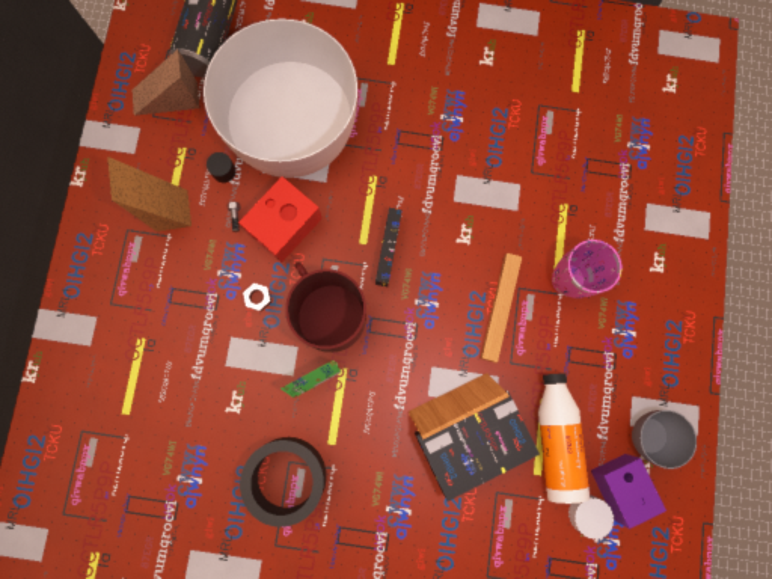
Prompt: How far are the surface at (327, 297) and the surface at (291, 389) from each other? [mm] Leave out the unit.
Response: 136

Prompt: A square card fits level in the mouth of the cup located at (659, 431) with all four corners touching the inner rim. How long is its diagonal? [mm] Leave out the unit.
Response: 69

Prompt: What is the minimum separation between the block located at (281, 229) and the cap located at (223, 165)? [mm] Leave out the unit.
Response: 68

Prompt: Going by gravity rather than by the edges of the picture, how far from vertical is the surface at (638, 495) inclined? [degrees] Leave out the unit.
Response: 88

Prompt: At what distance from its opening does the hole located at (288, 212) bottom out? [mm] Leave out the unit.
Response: 10

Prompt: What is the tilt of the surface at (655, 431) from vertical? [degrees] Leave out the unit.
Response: 89

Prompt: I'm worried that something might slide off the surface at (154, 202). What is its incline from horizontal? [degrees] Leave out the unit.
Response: 71

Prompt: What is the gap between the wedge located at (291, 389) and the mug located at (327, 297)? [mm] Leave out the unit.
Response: 13

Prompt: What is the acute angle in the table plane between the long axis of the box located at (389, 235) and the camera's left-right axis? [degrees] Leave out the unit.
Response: 80

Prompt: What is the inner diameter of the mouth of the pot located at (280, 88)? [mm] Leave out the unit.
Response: 195

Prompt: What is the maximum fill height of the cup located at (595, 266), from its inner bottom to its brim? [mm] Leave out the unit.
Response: 96

